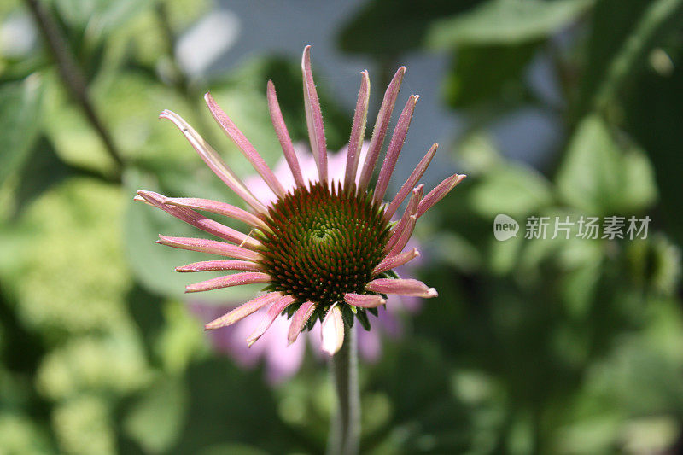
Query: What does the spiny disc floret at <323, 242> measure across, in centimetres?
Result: 3.1 cm
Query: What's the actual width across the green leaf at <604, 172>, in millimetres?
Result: 38 mm
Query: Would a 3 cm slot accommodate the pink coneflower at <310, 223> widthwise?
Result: No
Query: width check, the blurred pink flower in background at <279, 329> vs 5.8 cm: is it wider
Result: Yes
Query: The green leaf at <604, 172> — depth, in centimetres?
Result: 36.1 cm
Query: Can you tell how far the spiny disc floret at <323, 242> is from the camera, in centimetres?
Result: 22.4 cm
